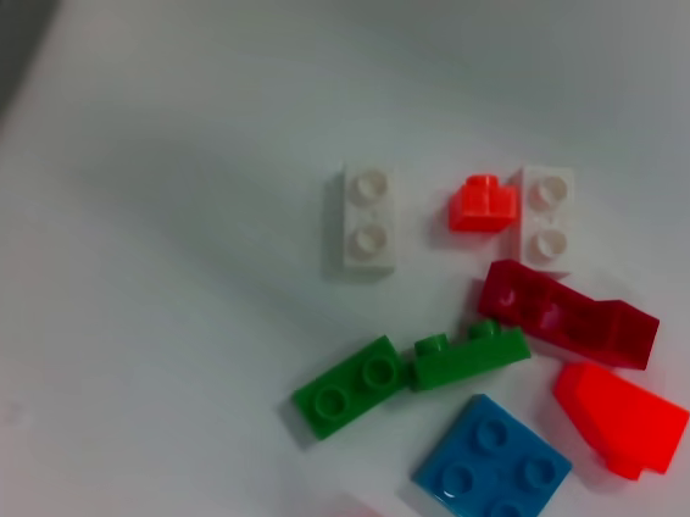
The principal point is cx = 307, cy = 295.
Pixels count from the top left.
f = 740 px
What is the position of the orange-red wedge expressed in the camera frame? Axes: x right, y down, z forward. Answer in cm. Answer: (8.4, 3.2, 20.1)
